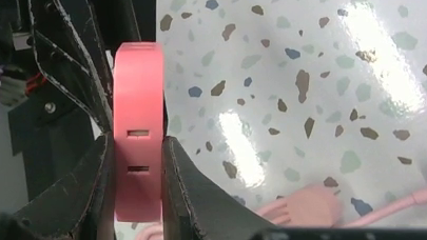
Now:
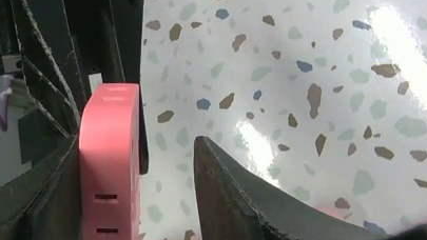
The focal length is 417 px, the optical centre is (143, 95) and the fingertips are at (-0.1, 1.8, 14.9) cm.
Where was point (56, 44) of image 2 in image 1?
[74, 12]
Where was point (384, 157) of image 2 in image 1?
[369, 137]
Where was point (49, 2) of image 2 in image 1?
out of view
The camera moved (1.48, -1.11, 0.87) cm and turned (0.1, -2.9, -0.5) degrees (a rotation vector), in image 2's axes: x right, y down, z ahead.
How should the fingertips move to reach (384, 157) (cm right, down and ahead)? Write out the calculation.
Same point in image 1: (369, 137)
Lens distortion: small
Without the rotation = (369, 137) rotated by (-0.1, 2.9, 0.5) degrees = (397, 141)
Parallax in y = 141 - 157 = -16 px
Pixels from centre = 141 - 95 = 46 px
Depth = (focal length * move down - pixels from centre * move ahead) / parallax = (417 * (-1.11) - 46 * 0.87) / (-16) = (-462.87 - 40.02) / (-16) = -502.89 / (-16) = 31.4 cm
Right of the camera ~ 18.4 cm
Down from the camera ~ 4.7 cm
From the fingertips = (right, down, depth) - fingertips = (18.4, 4.7, 31.4) - (-0.1, 1.8, 14.9) = (18.5, 2.9, 16.5) cm
Would closing now pinch that exact spot? no
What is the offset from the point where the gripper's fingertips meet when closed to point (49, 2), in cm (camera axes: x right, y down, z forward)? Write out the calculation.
Same point in image 1: out of view, so can't triangulate
Estimated depth ~ 17.9 cm
Right of the camera = (x - centre x) * depth / focal length = (49 - 143) * 17.9 / 417 = -4.0 cm
Down from the camera = (y - centre y) * depth / focal length = (2 - 95) * 17.9 / 417 = -4.0 cm
From the fingertips = (right, down, depth) - fingertips = (-4.0, -4.0, 17.9) - (-0.1, 1.8, 14.9) = (-3.9, -5.8, 3.0) cm
Would closing now pinch that exact spot? no
